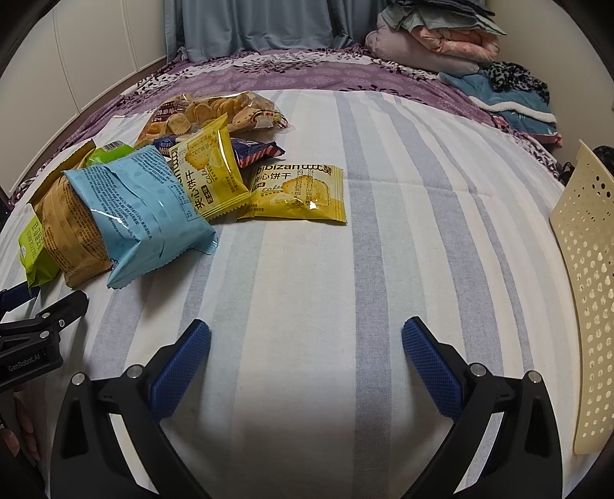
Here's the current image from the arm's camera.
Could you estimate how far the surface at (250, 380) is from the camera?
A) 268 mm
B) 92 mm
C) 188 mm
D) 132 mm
B)
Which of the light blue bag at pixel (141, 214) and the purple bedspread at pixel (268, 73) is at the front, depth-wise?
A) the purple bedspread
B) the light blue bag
B)
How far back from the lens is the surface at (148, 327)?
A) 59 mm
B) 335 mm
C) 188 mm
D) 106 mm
D)
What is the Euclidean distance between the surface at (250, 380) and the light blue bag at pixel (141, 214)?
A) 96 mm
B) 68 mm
A)
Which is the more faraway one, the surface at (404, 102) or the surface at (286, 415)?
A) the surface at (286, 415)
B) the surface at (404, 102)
B)
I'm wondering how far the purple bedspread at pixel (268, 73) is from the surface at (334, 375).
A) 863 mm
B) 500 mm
A)
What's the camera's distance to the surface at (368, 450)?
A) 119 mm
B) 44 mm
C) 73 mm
C)
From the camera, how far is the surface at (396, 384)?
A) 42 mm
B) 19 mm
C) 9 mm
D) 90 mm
D)
